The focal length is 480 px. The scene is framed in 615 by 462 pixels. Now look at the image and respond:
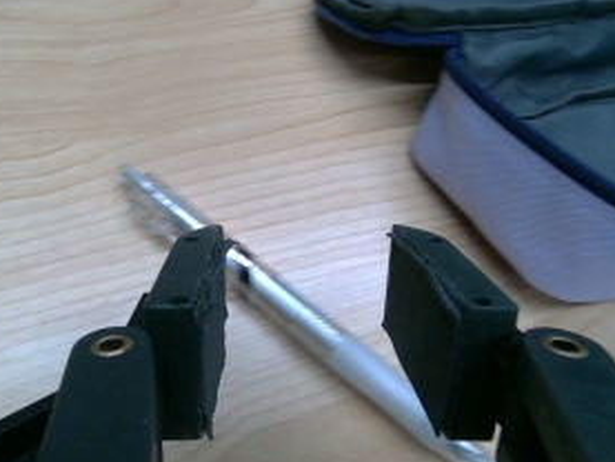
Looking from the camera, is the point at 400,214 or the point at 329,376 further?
the point at 400,214

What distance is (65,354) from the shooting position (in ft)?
0.430

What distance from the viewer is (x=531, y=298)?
0.179m

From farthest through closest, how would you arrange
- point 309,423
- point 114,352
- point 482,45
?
1. point 482,45
2. point 309,423
3. point 114,352

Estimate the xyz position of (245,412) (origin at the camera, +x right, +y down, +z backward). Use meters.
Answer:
(-0.018, 0.051, -0.134)

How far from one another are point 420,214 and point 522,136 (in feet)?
0.154

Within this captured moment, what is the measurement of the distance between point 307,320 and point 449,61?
122 millimetres

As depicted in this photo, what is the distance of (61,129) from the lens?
0.588ft

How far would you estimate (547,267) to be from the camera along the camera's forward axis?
164mm

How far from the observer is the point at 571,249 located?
156mm

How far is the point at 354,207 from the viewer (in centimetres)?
18.8

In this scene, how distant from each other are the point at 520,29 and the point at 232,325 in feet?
0.607

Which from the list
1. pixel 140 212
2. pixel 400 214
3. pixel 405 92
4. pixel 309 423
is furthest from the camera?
pixel 405 92

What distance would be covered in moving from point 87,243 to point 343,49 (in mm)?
163

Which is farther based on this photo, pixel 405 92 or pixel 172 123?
pixel 405 92

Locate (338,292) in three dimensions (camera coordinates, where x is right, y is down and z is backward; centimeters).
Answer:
(1.0, 2.1, -16.4)

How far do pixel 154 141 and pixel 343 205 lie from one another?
78mm

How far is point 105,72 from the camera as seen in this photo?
8.03 inches

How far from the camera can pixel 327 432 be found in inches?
5.34

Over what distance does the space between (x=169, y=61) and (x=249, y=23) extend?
54 millimetres

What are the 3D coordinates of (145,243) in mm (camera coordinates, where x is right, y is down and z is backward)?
(-55, 4, -158)

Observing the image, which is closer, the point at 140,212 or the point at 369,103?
the point at 140,212

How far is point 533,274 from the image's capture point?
0.168 meters
